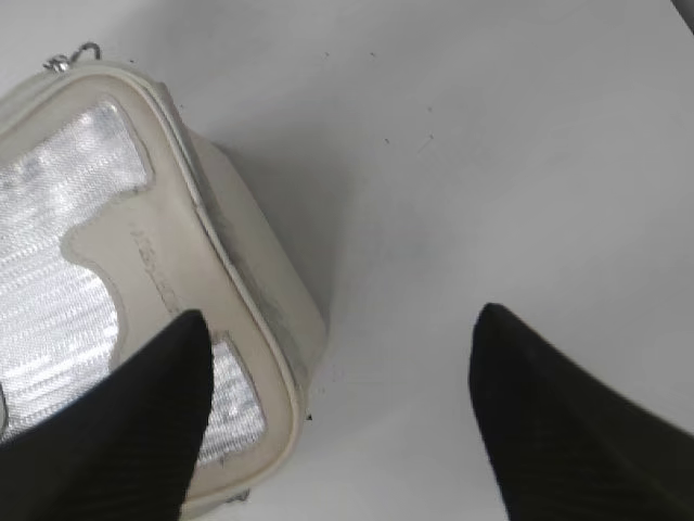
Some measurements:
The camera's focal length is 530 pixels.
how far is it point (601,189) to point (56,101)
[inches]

Close to 12.1 in.

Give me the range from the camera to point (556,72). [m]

Roughly 0.350 m.

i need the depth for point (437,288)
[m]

Around 0.341 m.

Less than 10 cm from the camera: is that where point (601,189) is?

no

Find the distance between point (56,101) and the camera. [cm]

Point (56,101) sits about 21.5 cm away.

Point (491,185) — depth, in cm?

Its depth is about 34.5 cm.

